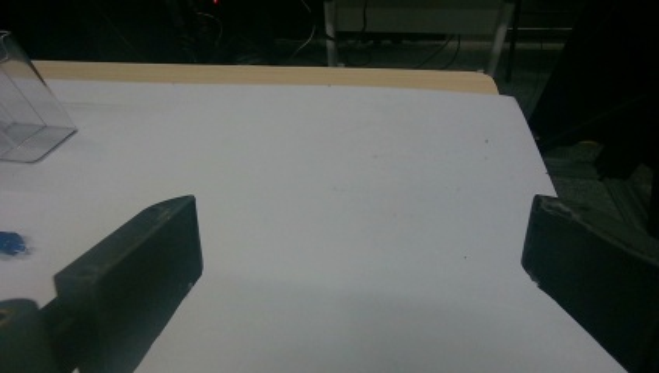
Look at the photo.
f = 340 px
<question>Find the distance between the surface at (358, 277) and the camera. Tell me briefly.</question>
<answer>0.212 m, roughly.</answer>
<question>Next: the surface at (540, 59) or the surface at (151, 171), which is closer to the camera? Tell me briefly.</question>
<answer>The surface at (151, 171), I think.</answer>
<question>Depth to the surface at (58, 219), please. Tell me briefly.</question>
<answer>The depth is 0.263 m.</answer>
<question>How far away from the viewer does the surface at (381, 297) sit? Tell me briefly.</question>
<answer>Estimated at 0.202 m.</answer>
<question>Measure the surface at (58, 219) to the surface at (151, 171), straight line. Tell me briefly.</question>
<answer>My estimate is 0.076 m.</answer>
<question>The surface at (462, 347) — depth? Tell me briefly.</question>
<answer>The camera is 0.179 m from the surface at (462, 347).</answer>
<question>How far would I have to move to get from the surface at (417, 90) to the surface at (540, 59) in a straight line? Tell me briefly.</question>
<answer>I get 1.732 m.</answer>
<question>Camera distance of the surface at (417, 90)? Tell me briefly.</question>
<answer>Maybe 0.364 m.</answer>
